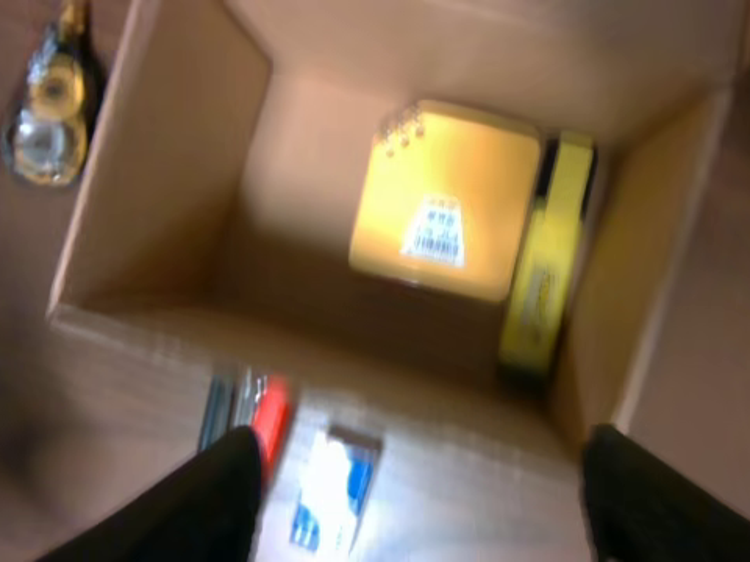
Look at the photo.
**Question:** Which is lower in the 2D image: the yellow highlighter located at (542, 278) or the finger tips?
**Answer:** the finger tips

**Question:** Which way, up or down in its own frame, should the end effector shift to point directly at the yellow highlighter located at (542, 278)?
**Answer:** down

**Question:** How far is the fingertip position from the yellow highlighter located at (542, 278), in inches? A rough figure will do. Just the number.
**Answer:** 6

